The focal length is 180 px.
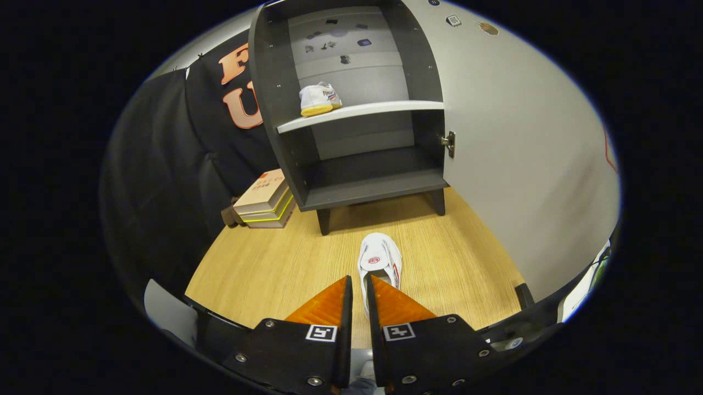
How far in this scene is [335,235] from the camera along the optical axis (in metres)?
0.474

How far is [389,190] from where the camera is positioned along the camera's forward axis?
39.2 centimetres

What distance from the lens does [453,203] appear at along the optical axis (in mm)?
486

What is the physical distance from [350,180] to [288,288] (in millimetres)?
341

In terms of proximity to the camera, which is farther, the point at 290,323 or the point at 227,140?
the point at 227,140

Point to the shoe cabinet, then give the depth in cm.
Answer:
(351, 109), 28.0 cm

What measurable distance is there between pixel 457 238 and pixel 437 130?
0.301m

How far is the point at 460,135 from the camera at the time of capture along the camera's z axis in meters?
0.261

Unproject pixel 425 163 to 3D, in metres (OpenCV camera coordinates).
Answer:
(0.197, -0.134, 0.474)

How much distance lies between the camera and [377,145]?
621 mm

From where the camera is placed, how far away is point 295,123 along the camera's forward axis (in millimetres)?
290

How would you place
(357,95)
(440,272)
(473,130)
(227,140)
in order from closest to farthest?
(473,130) < (440,272) < (357,95) < (227,140)

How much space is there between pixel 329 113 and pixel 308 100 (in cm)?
5.9

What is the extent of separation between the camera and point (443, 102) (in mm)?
268

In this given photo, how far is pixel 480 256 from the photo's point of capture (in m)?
0.308

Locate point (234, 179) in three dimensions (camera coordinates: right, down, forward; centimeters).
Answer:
(-70.2, -16.5, 85.5)

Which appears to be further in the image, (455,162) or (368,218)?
(368,218)

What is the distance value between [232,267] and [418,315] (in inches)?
21.52
